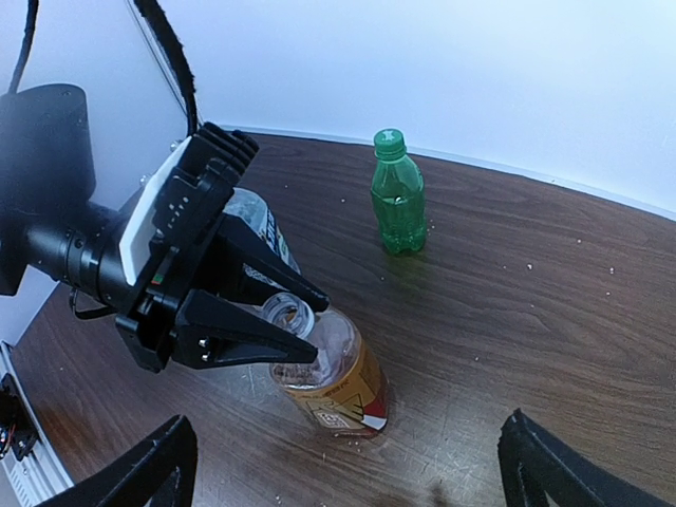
Centered and lined up on top of the small green bottle seen at (397, 187), would the cap seen at (391, 147) extend past both ends of it?
Answer:
no
Which of the small green bottle seen at (397, 187) or the cap seen at (391, 147) would be the wrong answer to 'which is smaller in real life?'
Answer:
the small green bottle
